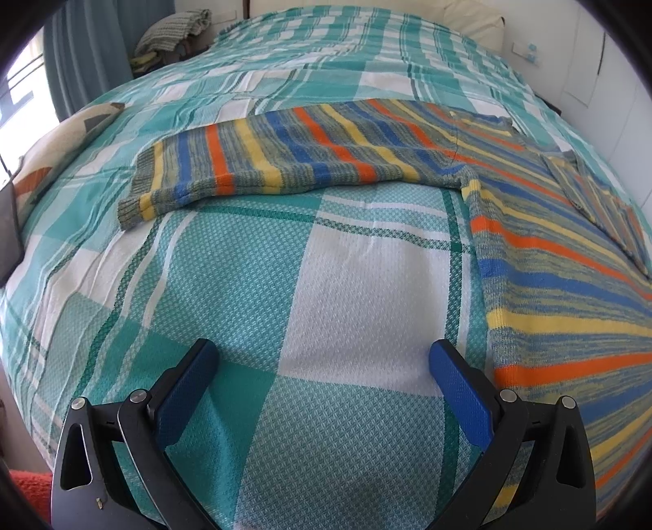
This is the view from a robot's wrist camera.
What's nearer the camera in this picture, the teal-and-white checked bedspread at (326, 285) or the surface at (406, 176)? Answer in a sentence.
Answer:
Between the teal-and-white checked bedspread at (326, 285) and the surface at (406, 176), the lens is nearest to the teal-and-white checked bedspread at (326, 285).
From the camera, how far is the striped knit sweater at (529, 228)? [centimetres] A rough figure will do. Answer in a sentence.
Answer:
Measured from the camera, the striped knit sweater at (529, 228) is 12 cm away.
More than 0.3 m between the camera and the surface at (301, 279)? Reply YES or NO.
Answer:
NO
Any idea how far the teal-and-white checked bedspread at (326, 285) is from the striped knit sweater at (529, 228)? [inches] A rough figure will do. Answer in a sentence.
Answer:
The 3D distance between the teal-and-white checked bedspread at (326, 285) and the striped knit sweater at (529, 228) comes to 6 in.
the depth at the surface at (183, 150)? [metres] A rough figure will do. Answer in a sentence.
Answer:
The distance from the camera to the surface at (183, 150) is 0.17 m.
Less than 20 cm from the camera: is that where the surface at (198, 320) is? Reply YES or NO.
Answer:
YES
